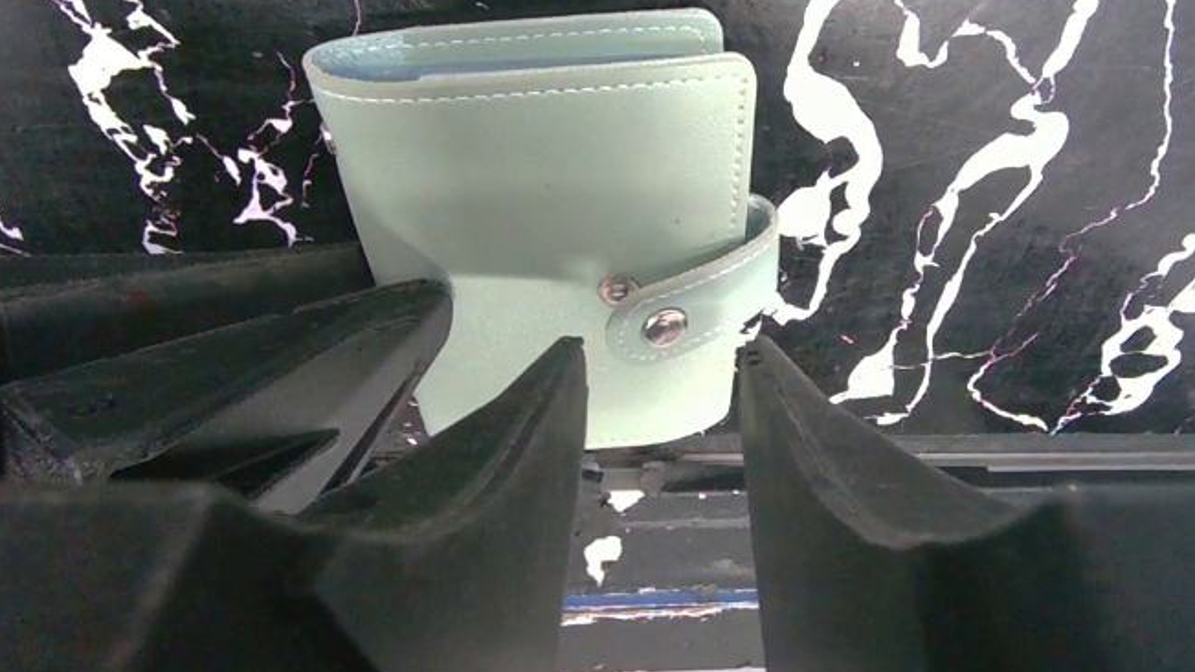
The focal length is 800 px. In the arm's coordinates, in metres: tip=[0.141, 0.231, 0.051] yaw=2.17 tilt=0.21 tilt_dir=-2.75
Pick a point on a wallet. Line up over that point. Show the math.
Wallet: pixel (542, 136)
Where the gripper would land: (658, 305)
Offset right in the image ≈ -0.020 m
Offset up in the image ≈ 0.036 m
Image right, in the arm's axes = (cos(yaw), sin(yaw)) = (cos(2.17), sin(2.17)) = (-0.564, 0.826)
Image up, in the arm's axes = (-sin(yaw), cos(yaw)) = (-0.826, -0.564)
Move = offset right × image right + offset up × image up = -0.020 × (-0.564, 0.826) + 0.036 × (-0.826, -0.564) = (-0.018, -0.037) m
New position = tip + move = (0.141, 0.231) + (-0.018, -0.037) = (0.123, 0.194) m
Distance to move = √((-0.018)² + (-0.037)²) = 0.041 m
Lined up already (within 0.02 m)? 0.041 ≥ 0.02, so no
